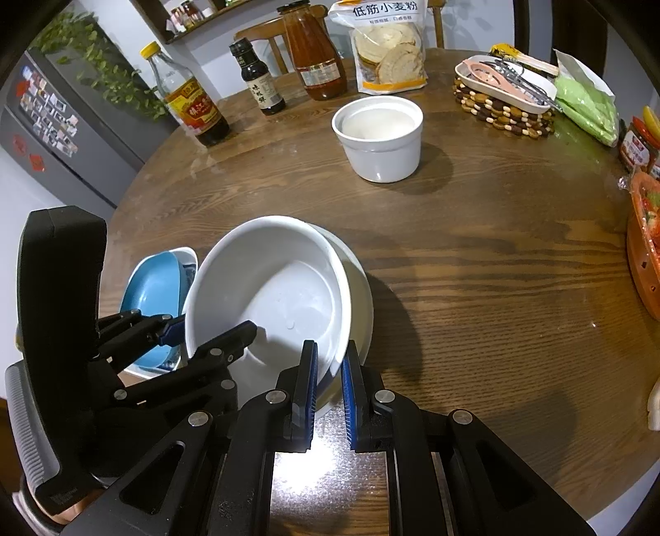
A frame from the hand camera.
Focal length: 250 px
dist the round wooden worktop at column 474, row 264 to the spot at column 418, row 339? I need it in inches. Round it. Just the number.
3
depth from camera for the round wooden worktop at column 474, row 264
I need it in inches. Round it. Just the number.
7
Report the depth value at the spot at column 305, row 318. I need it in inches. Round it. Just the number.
7
